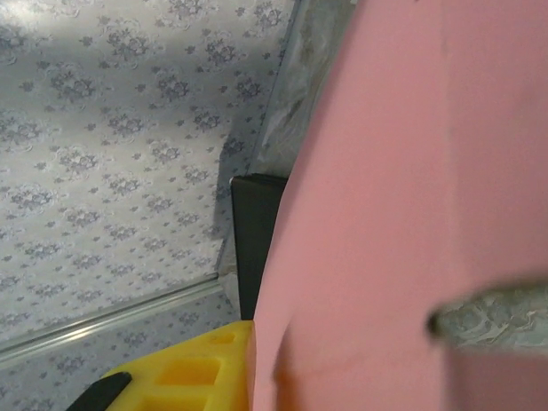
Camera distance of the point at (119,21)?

About 0.406 meters from the camera.

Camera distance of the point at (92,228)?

About 0.601 meters from the camera.

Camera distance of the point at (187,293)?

About 0.886 meters from the camera.

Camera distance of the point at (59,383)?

About 0.677 meters from the camera.

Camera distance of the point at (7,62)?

About 0.375 meters from the camera.

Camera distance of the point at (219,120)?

About 0.589 meters from the camera.

